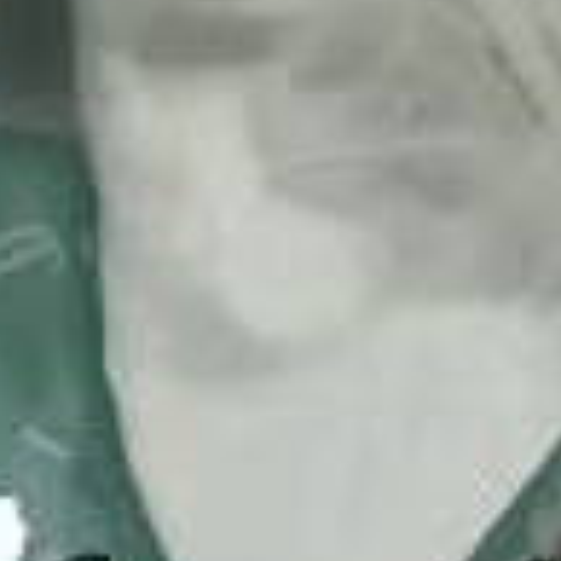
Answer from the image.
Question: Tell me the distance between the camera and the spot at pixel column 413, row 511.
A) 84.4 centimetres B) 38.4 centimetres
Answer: B) 38.4 centimetres

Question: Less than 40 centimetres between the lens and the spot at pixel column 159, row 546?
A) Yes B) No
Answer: A) Yes

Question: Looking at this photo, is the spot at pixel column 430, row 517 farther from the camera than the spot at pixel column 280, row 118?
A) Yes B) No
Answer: A) Yes

